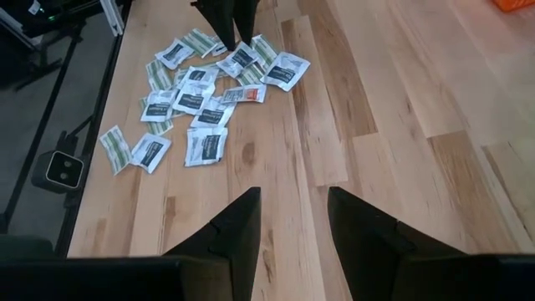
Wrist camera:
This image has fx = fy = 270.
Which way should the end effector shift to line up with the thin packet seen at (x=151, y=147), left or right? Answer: left
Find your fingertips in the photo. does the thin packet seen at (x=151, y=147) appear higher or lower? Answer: higher
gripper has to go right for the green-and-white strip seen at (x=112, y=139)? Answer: no
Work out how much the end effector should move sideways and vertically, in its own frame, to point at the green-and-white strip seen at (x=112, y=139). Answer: left 0.254 m / down 0.073 m
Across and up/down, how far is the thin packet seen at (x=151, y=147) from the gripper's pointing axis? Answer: left 0.180 m / down 0.074 m
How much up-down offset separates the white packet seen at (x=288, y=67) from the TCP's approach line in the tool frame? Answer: up 0.030 m
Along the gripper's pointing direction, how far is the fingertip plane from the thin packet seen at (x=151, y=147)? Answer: 0.258 m
